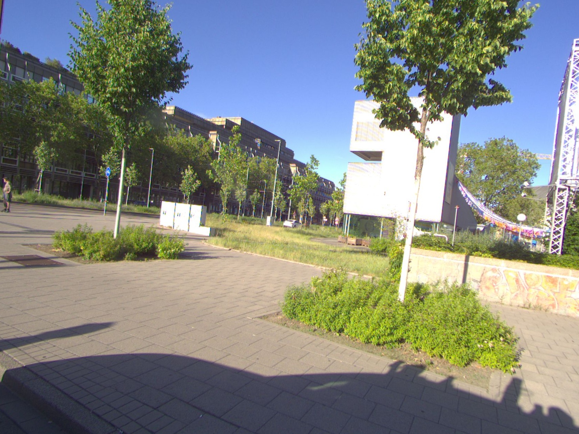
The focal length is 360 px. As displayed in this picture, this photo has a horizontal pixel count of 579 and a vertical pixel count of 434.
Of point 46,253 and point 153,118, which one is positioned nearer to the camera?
point 46,253

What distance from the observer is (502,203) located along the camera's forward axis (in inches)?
2579

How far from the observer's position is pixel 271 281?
744 centimetres

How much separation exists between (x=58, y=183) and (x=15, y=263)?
72.6m

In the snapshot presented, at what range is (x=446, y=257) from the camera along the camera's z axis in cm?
831

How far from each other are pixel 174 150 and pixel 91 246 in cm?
6891

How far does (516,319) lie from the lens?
20.6 ft

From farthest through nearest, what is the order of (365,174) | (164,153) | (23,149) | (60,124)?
(164,153) > (23,149) > (60,124) > (365,174)

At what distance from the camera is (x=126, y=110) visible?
885 centimetres

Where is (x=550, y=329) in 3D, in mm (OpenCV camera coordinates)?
(4414, 1830, 5736)

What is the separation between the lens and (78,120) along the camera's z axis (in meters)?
55.9

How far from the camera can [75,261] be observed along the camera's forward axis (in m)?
7.66

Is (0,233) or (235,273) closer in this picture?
(235,273)

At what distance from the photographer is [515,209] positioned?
62688 mm

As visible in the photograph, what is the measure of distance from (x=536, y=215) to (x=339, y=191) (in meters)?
43.7

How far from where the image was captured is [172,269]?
24.7ft

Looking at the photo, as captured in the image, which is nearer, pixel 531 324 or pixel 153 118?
pixel 531 324

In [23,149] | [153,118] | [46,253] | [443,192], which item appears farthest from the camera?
[23,149]

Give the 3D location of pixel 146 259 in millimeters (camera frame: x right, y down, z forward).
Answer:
(-3373, 969, 8623)

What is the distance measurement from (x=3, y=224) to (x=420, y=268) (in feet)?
45.3

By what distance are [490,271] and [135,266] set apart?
7.71 metres

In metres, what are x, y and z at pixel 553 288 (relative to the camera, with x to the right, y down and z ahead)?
(5.53, 1.44, 7.14)

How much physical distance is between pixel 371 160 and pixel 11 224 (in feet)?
107
